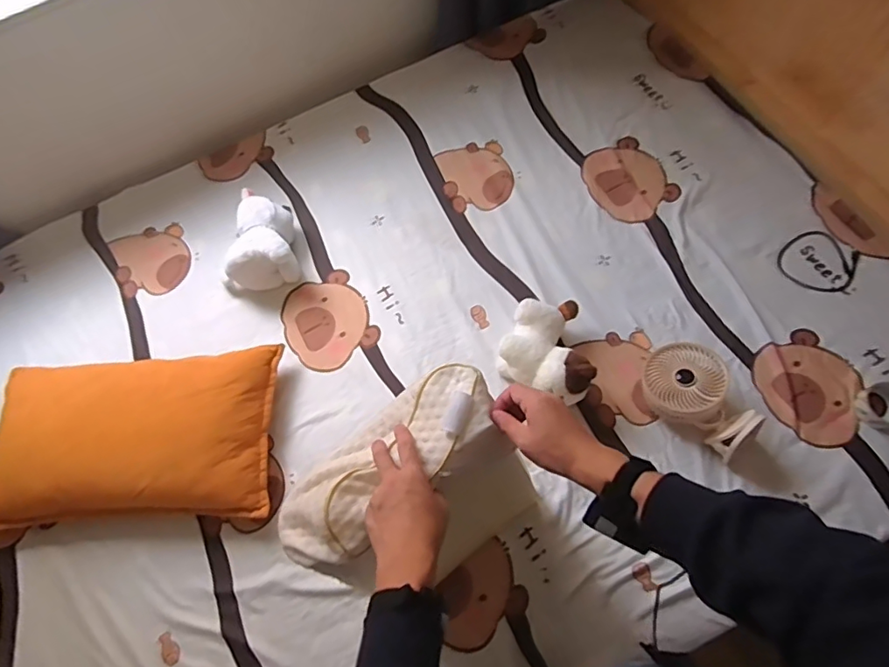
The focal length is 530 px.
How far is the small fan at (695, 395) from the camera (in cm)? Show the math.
Edge pixels: (651, 352), (748, 437)
True size ≈ 24.3 cm
Apparent size = √((748 − 651)² + (437 − 352)²) = 129 px
Depth = focal length × true size ÷ apparent size = 530 × 24.3 ÷ 129 = 99.8 cm
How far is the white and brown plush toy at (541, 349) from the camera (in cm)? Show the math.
Edge pixels: (503, 336), (595, 377)
True size ≈ 20.2 cm
Apparent size = √((595 − 503)² + (377 − 336)²) = 101 px
Depth = focal length × true size ÷ apparent size = 530 × 20.2 ÷ 101 = 106.0 cm
